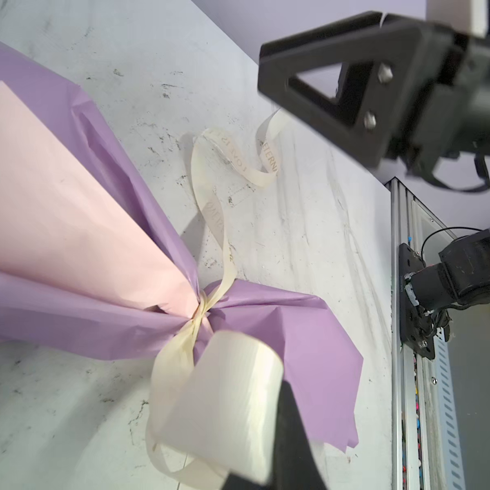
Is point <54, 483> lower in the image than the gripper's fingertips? yes
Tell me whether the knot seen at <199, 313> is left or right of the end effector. left
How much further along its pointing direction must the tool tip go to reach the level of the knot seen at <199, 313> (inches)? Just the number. 3.7
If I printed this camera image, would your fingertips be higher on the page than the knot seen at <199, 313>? no
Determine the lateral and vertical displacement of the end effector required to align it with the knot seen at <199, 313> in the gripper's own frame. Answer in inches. left: 2.1, then down: 1.7
